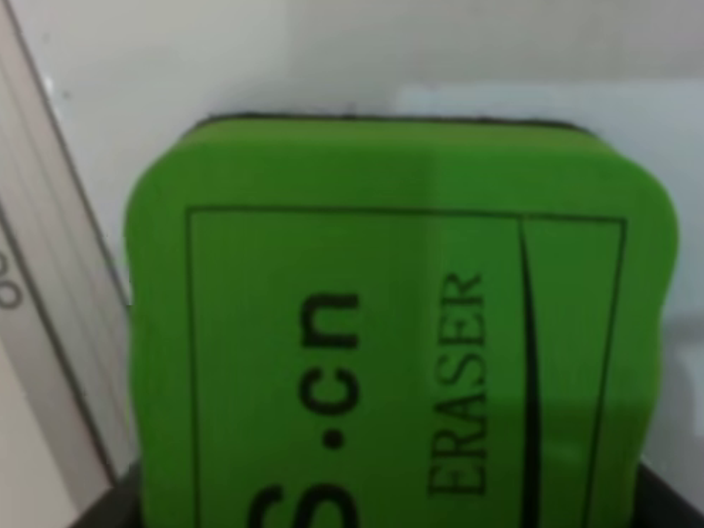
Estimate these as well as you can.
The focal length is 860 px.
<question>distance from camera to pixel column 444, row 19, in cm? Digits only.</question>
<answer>9.4</answer>
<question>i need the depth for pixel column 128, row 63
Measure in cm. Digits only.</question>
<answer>9.6</answer>
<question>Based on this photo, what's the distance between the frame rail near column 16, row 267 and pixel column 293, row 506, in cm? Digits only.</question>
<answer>4.7</answer>
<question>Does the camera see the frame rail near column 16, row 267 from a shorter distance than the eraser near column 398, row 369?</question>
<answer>no</answer>
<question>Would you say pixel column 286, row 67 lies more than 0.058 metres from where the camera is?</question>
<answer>yes</answer>
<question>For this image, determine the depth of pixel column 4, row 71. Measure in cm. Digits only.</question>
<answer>9.8</answer>
